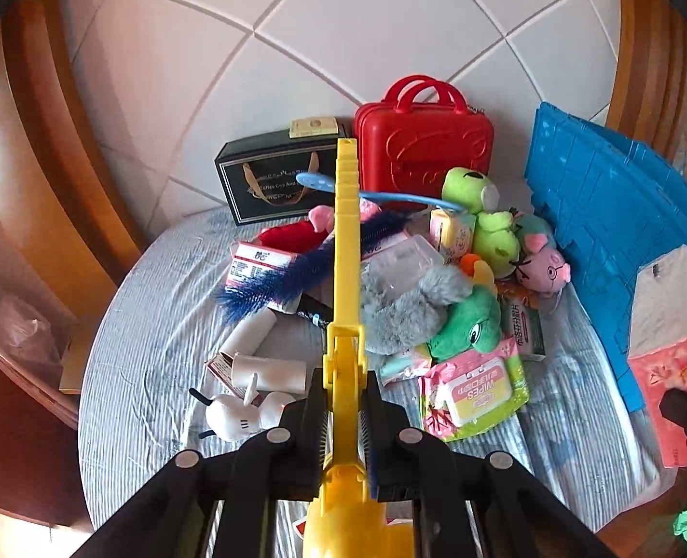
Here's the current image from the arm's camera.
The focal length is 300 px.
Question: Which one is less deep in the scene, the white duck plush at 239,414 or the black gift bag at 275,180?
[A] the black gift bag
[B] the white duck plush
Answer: B

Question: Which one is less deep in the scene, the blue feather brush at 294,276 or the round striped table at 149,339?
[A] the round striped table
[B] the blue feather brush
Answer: B

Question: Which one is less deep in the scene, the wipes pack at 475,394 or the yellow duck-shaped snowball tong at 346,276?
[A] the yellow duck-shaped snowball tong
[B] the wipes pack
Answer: A

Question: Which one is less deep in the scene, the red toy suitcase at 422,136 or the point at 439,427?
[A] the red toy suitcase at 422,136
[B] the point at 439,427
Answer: B

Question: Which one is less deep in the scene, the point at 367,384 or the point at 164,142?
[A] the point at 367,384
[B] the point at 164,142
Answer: A

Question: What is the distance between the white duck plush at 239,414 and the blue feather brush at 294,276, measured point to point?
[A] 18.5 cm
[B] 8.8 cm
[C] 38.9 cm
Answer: A

